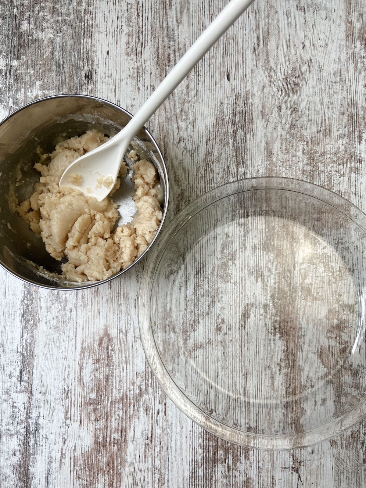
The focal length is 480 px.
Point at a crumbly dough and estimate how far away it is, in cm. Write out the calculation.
Position in the image: (90, 216)
Opposite edges: (34, 167), (140, 253)
Size in pixels = √((140 - 34)² + (253 - 167)²) = 136 px
Actual size ≈ 12.5 cm
Depth = focal length × actual size / size in pixels = 480 × 12.5 / 136 = 44.1 cm
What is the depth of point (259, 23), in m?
0.479
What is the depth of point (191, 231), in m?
0.465
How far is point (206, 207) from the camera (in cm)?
46.5
